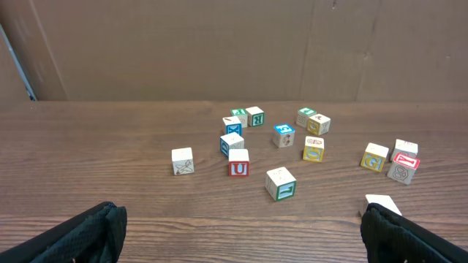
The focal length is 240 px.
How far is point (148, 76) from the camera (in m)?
0.62
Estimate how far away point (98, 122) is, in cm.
52.1
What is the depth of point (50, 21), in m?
0.57
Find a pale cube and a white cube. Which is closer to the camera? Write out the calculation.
Pale cube: at (280, 181), depth ≈ 31.2 cm
White cube: at (183, 158), depth ≈ 35.7 cm
Depths: 31.2 < 35.7
Closer to the camera: pale cube
